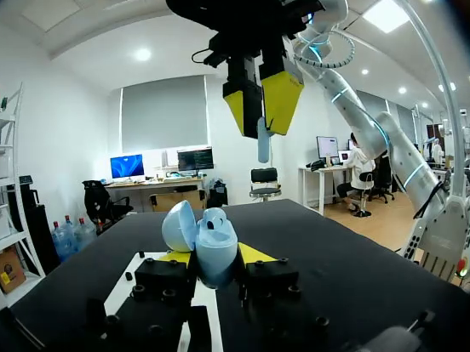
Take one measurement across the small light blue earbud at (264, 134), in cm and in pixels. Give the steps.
Actual span ≈ 3.1 cm
Edges: (264, 116), (264, 163)
Span in the image = 163 - 116 = 47 px
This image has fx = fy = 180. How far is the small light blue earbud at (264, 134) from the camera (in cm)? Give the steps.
Depth = focal length * actual span / span in the image = 180 * 3.1 / 47 = 11.9 cm
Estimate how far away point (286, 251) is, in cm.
31.1
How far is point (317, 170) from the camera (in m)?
2.114
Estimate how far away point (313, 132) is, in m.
2.671
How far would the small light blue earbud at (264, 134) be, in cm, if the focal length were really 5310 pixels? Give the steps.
Depth = focal length * actual span / span in the image = 5310 * 3.1 / 47 = 350.2 cm
